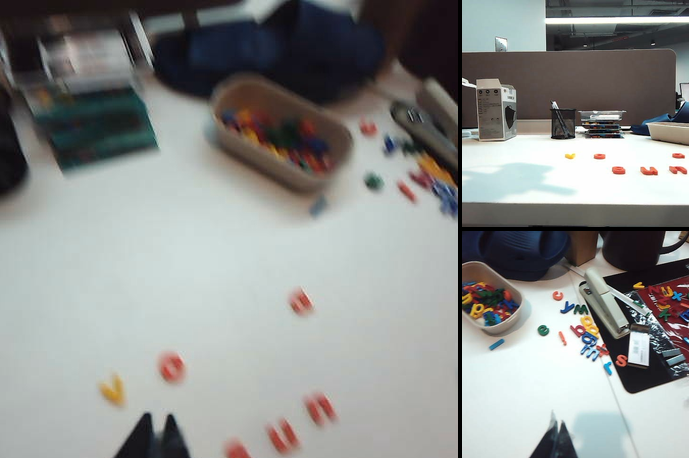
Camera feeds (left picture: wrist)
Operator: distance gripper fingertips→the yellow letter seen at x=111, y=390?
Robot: Distance from the claw tips to the yellow letter seen at x=111, y=390 is estimated at 36.8 centimeters.
